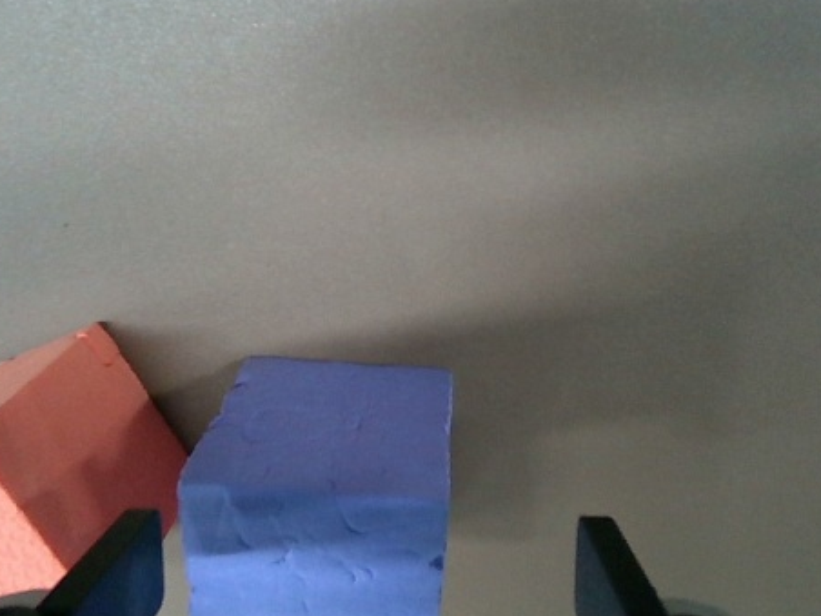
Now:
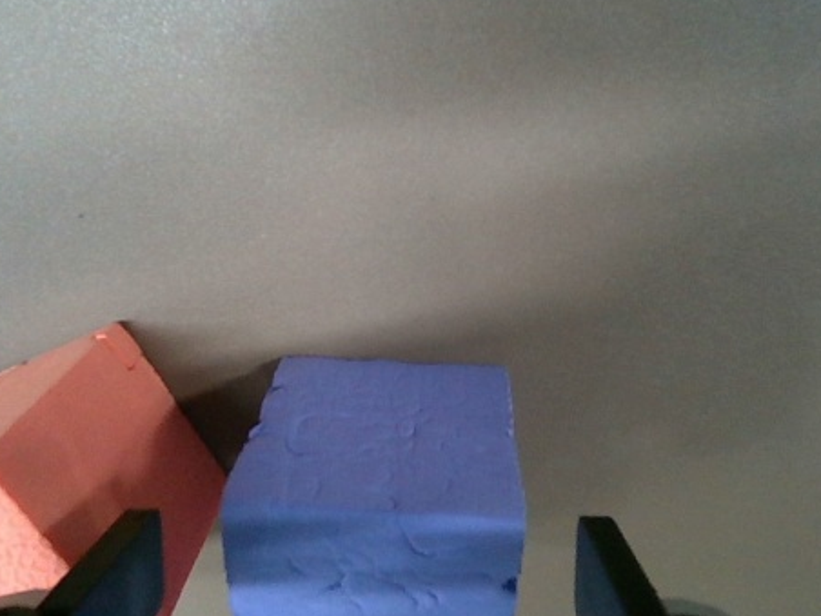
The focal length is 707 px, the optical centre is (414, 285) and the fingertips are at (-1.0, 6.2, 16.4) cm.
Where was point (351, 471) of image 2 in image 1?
[298, 458]
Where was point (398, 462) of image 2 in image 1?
[341, 451]
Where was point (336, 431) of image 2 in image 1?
[289, 423]
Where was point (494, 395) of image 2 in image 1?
[437, 394]
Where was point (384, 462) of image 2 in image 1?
[328, 450]
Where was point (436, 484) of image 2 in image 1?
[373, 470]
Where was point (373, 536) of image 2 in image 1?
[314, 515]
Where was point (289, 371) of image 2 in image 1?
[251, 370]
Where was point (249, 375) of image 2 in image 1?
[217, 373]
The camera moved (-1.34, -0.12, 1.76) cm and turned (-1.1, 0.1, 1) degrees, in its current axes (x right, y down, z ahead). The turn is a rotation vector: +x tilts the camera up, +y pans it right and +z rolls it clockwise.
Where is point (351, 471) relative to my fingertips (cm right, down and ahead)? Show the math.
Match in image 1: (298, 458)
Lens distortion: small
Corrected for the turn = (298, 458) rotated by (1.1, -0.1, -1) degrees = (300, 446)
Parallax in x = 300 − 351 = -51 px
Pixels from centre = 300 − 414 = -114 px
Depth = (focal length × move right − pixels from centre × move ahead) / parallax = (707 × (-1.34) − (-114) × 1.76) / (-51) = (-947.38 − (-200.64)) / (-51) = -746.74 / (-51) = 14.6 cm
Right of the camera = (x − centre x) × depth / focal length = (351 − 414) × 14.6 / 707 = -1.3 cm
Down from the camera = (y − centre y) × depth / focal length = (471 − 285) × 14.6 / 707 = 3.8 cm
From the fingertips = (right, down, depth) − fingertips = (-1.3, 3.8, 14.6) − (-1.0, 6.2, 16.4) = (-0.3, -2.4, -1.8) cm
Between the fingers? no
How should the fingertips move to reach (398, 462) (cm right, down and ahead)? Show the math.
Match in image 1: (341, 451)
Lens distortion: small
Corrected for the turn = (341, 451) rotated by (1.1, -0.1, -1) degrees = (343, 438)
Parallax in x = 343 − 398 = -55 px
Pixels from centre = 343 − 414 = -71 px
Depth = (focal length × move right − pixels from centre × move ahead) / parallax = (707 × (-1.34) − (-71) × 1.76) / (-55) = (-947.38 − (-124.96)) / (-55) = -822.42 / (-55) = 15.0 cm
Right of the camera = (x − centre x) × depth / focal length = (398 − 414) × 15.0 / 707 = -0.3 cm
Down from the camera = (y − centre y) × depth / focal length = (462 − 285) × 15.0 / 707 = 3.8 cm
From the fingertips = (right, down, depth) − fingertips = (-0.3, 3.8, 15.0) − (-1.0, 6.2, 16.4) = (0.7, -2.4, -1.4) cm
Between the fingers? no
